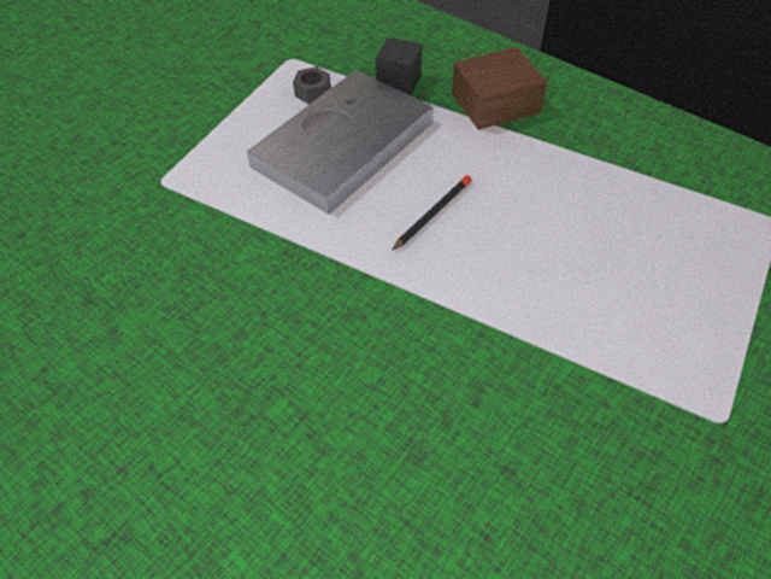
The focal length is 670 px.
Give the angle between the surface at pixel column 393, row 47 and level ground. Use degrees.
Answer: 0°
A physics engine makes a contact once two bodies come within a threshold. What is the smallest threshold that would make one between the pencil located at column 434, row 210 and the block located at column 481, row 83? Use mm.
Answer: 66 millimeters
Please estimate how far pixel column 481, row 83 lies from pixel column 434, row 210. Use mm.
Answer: 139 millimeters
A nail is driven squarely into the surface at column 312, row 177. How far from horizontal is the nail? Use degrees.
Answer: 90°
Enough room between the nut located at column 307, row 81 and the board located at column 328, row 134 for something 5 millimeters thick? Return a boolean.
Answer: true
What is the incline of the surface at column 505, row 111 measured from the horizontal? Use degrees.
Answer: 90°
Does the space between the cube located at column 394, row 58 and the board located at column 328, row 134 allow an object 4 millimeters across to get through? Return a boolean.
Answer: true
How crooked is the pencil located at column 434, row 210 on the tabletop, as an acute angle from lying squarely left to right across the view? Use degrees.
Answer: 50°
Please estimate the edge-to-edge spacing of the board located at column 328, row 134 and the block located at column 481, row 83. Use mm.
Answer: 34 millimeters
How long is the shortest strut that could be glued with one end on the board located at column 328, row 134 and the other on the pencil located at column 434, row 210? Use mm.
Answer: 63 millimeters
